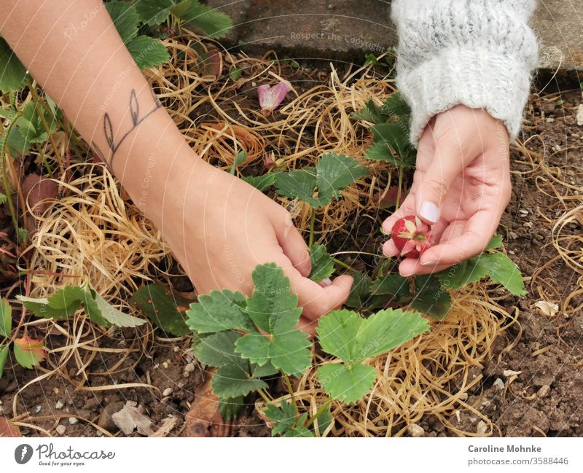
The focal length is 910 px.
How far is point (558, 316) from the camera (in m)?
0.691
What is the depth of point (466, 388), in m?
0.659
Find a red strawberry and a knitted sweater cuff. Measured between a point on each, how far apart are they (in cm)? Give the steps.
Red strawberry: at (412, 236), depth ≈ 64.1 cm
Knitted sweater cuff: at (465, 86), depth ≈ 66.0 cm
Gap across the image ≈ 11.6 cm
Depth gap = 66.0 - 64.1 = 1.9 cm
Total distance = √(gap across the image² + depth gap²) = √(11.6² + 1.9²) = 11.8 cm
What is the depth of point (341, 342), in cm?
58.4
